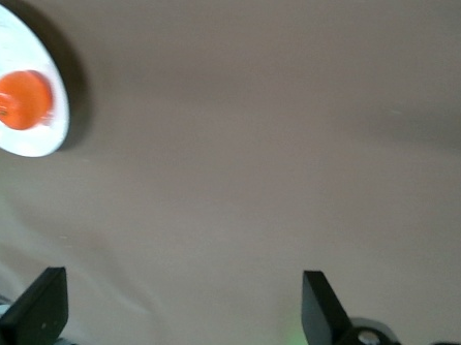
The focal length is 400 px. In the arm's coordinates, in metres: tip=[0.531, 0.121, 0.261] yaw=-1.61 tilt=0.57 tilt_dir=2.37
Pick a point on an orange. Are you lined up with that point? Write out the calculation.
Orange: pixel (20, 100)
Going straight down, the gripper lands at: (310, 66)
Error right in the picture ~ -0.331 m
Error up in the picture ~ -0.073 m
Picture right, in the arm's axes = (cos(yaw), sin(yaw)) = (cos(-1.61), sin(-1.61)) = (-0.039, -0.999)
Picture up, in the arm's axes = (-sin(yaw), cos(yaw)) = (0.999, -0.039)
Move = error right * picture right + error up * picture up = -0.331 * (-0.039, -0.999) + (-0.073) * (0.999, -0.039) = (-0.060, 0.334) m
Target = tip + move = (0.531, 0.121) + (-0.060, 0.334) = (0.471, 0.455) m
Length of the move = sqrt((-0.060)**2 + 0.334**2) = 0.339 m
Lined up (within 0.02 m)? 0.339 >= 0.02, so no
